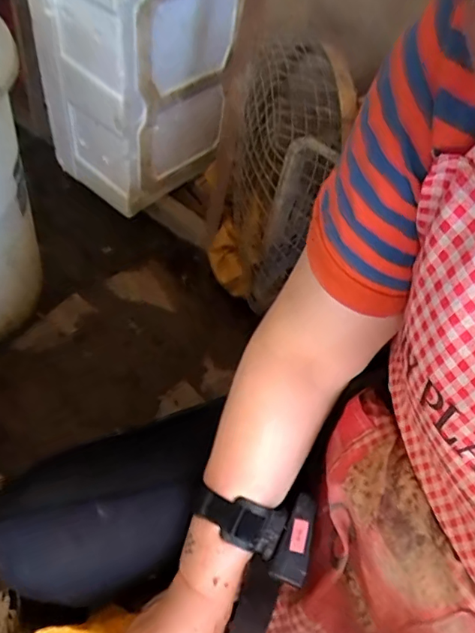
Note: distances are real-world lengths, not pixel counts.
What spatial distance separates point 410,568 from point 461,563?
37 millimetres

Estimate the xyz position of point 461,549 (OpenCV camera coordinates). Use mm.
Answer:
(132, 137, 299)

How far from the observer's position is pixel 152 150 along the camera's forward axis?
1.085 metres

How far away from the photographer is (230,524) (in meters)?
0.385

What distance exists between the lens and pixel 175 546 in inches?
16.48

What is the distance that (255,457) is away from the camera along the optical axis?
39.5 cm

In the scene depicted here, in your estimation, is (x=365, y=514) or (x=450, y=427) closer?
(x=450, y=427)

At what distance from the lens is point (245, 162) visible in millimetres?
828

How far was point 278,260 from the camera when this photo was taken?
98.4cm

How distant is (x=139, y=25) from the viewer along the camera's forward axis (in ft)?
2.856

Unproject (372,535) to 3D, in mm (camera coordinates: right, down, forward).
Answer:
(93, 151, 350)

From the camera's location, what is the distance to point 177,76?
3.341ft

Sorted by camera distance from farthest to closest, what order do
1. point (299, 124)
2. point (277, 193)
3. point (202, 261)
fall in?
point (202, 261)
point (277, 193)
point (299, 124)

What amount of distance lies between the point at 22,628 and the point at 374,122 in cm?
73.2

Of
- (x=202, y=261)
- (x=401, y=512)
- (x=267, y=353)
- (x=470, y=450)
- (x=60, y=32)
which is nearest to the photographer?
(x=470, y=450)

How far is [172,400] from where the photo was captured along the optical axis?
0.971 m

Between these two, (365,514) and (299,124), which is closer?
(365,514)

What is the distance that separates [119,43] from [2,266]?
435 millimetres

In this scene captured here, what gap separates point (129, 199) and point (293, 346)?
2.782ft

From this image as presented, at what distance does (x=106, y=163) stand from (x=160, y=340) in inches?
14.97

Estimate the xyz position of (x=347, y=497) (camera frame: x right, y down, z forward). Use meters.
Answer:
(0.079, 0.131, 0.366)

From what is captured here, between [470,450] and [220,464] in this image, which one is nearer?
[470,450]

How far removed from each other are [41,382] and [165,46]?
25.10 inches
